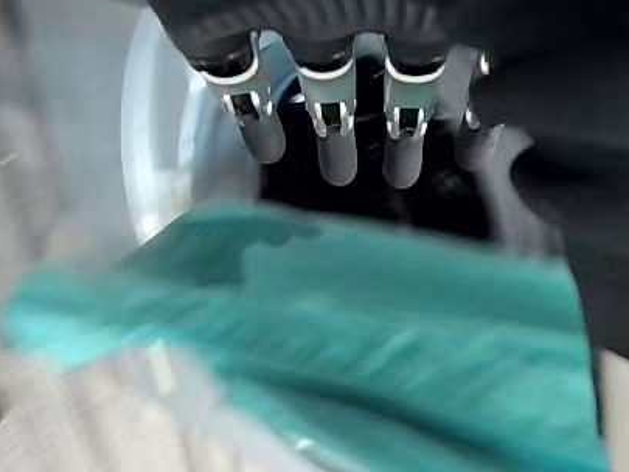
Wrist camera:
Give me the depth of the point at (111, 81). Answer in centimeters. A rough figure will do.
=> The point at (111, 81) sits about 47 centimeters away.
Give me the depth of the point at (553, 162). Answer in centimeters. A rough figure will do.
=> The point at (553, 162) sits about 6 centimeters away.
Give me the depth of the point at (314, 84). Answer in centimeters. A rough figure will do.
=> The point at (314, 84) sits about 15 centimeters away.
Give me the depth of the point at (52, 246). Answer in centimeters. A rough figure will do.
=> The point at (52, 246) sits about 59 centimeters away.
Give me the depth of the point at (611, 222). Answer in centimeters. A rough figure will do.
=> The point at (611, 222) sits about 6 centimeters away.
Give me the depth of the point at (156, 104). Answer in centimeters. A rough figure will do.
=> The point at (156, 104) sits about 43 centimeters away.
